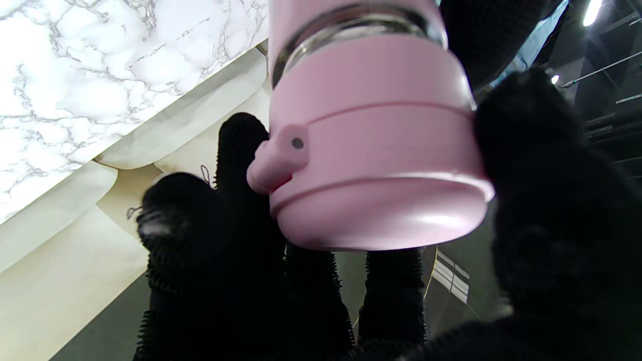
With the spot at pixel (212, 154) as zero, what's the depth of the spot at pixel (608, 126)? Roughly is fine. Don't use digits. two hundred ten centimetres
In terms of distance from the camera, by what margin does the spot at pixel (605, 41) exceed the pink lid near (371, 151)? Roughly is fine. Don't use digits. three hundred ten centimetres
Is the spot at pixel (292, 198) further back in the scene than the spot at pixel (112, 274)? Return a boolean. false
